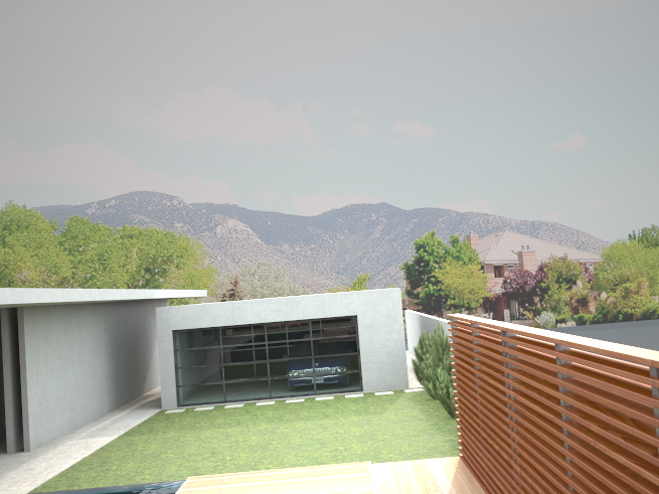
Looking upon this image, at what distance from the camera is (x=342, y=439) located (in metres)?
16.9

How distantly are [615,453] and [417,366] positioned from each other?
19.4 m

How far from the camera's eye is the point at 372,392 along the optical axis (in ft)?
80.1

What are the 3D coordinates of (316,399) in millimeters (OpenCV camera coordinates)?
(-338, 4067, 23809)

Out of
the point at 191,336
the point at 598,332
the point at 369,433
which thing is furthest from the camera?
the point at 598,332

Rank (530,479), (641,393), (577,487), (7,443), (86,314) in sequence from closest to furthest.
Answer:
(641,393)
(577,487)
(530,479)
(7,443)
(86,314)

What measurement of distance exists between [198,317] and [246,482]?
15.7m

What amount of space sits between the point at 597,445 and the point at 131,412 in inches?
841

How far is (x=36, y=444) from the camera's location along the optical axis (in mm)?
19140

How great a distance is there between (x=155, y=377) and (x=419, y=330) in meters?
9.40

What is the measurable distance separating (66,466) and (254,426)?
4565 mm

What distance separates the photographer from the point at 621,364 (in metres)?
4.43

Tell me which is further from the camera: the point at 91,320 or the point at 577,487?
the point at 91,320

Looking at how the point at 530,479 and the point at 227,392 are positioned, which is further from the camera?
the point at 227,392

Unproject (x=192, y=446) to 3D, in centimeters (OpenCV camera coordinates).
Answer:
(-267, 390, 1765)

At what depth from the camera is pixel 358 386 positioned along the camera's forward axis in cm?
2479

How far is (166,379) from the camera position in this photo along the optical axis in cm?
2473

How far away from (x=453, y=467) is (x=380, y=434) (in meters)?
6.83

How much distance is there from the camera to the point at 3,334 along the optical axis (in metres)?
18.9

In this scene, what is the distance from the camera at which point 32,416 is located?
1901 cm

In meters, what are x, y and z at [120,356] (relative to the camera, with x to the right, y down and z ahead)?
(-6.16, 3.24, 26.61)

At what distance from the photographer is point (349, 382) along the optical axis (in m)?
24.8
